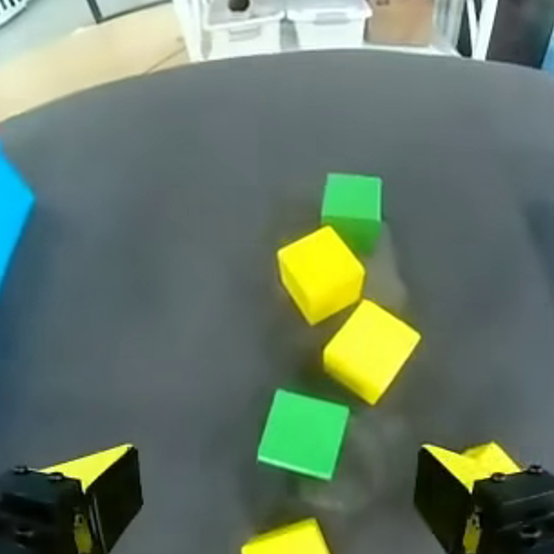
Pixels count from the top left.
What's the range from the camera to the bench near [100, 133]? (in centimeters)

I'd estimate 27.8 centimeters.

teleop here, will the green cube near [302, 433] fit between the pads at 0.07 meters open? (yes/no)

Yes.

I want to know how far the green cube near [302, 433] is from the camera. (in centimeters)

13.6 centimeters.

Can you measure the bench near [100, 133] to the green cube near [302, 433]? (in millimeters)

They're about 303 millimeters apart.

